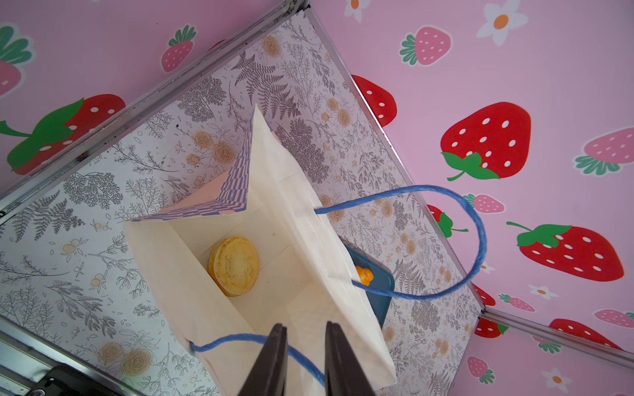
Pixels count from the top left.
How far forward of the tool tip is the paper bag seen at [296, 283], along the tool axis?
Approx. 28.8 centimeters
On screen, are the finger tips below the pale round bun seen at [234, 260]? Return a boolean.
True
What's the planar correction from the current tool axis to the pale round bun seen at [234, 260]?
Left 12.4 centimeters, down 15.3 centimeters
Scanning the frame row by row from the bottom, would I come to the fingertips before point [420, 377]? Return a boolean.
False
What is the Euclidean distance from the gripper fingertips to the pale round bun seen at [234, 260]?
Approx. 30.0 centimeters
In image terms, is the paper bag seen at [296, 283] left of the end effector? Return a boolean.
True
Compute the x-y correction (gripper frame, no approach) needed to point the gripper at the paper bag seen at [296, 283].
Left 2.9 centimeters, down 26.4 centimeters
